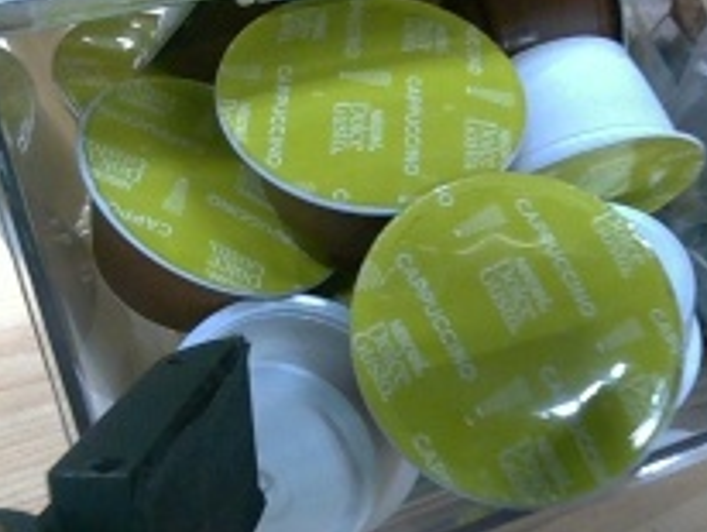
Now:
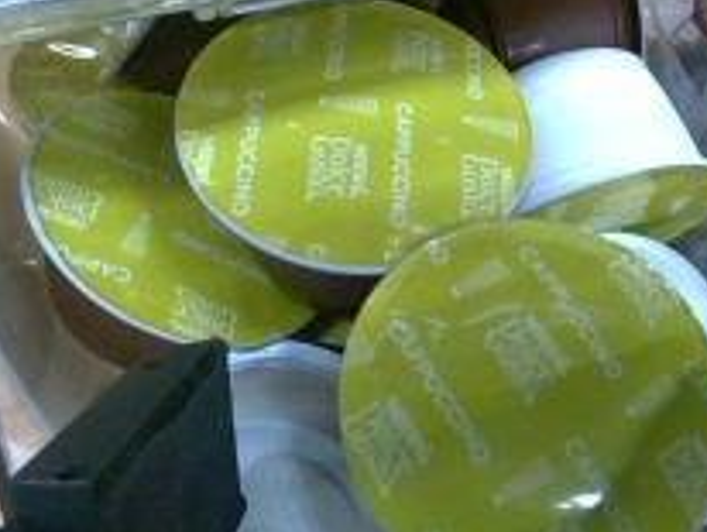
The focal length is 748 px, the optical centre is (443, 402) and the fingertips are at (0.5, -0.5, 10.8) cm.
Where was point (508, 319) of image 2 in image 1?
[501, 259]
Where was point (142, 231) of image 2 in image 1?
[181, 193]
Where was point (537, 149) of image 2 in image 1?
[530, 121]
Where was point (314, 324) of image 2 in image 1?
[330, 281]
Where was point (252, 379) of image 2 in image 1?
[275, 324]
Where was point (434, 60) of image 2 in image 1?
[438, 43]
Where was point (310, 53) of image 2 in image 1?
[331, 37]
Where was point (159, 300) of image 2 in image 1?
[196, 252]
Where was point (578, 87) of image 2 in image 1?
[567, 70]
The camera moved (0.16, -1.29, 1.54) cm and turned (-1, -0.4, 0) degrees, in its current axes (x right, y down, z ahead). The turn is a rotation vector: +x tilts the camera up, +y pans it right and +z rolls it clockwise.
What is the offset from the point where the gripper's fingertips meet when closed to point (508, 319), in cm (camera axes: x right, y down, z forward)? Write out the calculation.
In image 1: (501, 259)
Lens distortion: small
Without the rotation = (501, 259) rotated by (1, 0.4, 0) degrees = (506, 245)
Parallax in y = 245 - 319 = -74 px
Pixels from centre = 245 - 402 = -157 px
Depth = (focal length * move down - pixels from centre * move ahead) / parallax = (748 * (-1.29) - (-157) * 1.54) / (-74) = (-964.92 - (-241.78)) / (-74) = -723.14 / (-74) = 9.8 cm
Right of the camera = (x - centre x) * depth / focal length = (508 - 443) * 9.8 / 748 = 0.9 cm
Down from the camera = (y - centre y) * depth / focal length = (319 - 402) * 9.8 / 748 = -1.1 cm
From the fingertips = (right, down, depth) - fingertips = (0.9, -1.1, 9.8) - (0.5, -0.5, 10.8) = (0.4, -0.6, -1.0) cm
If I closed now, would that point be between the fingertips? yes
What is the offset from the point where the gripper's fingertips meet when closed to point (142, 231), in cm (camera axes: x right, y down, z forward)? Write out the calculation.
In image 1: (181, 193)
Lens distortion: small
Without the rotation = (181, 193) rotated by (1, 0.4, 0) degrees = (186, 179)
Parallax in y = 179 - 231 = -52 px
Pixels from centre = 179 - 402 = -223 px
Depth = (focal length * move down - pixels from centre * move ahead) / parallax = (748 * (-1.29) - (-223) * 1.54) / (-52) = (-964.92 - (-343.42)) / (-52) = -621.5 / (-52) = 12.0 cm
Right of the camera = (x - centre x) * depth / focal length = (142 - 443) * 12.0 / 748 = -4.8 cm
Down from the camera = (y - centre y) * depth / focal length = (231 - 402) * 12.0 / 748 = -2.7 cm
From the fingertips = (right, down, depth) - fingertips = (-4.8, -2.7, 12.0) - (0.5, -0.5, 10.8) = (-5.3, -2.2, 1.2) cm
If I closed now, would that point be between the fingertips? no
